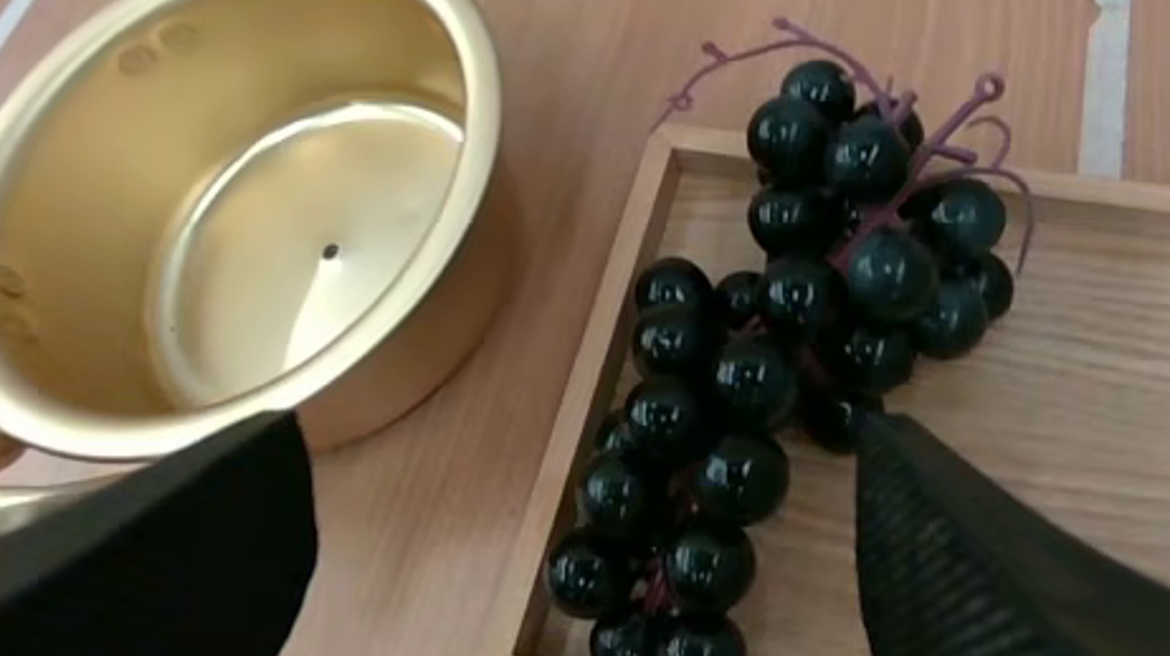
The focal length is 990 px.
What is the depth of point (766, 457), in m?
0.211
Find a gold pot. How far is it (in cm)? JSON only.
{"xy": [234, 208], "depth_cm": 33.8}
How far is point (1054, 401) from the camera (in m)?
0.251
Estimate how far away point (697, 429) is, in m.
0.217
